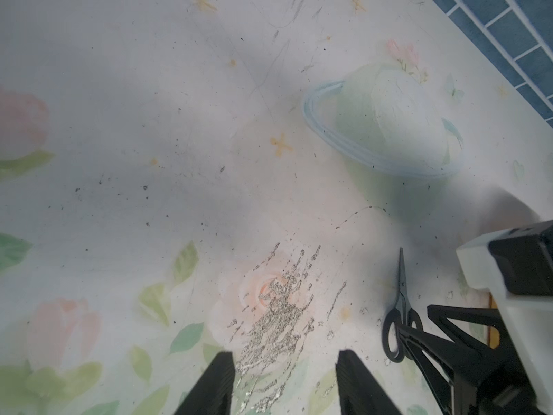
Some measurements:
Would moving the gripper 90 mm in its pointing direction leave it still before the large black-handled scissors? yes
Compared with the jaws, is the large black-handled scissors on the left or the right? right
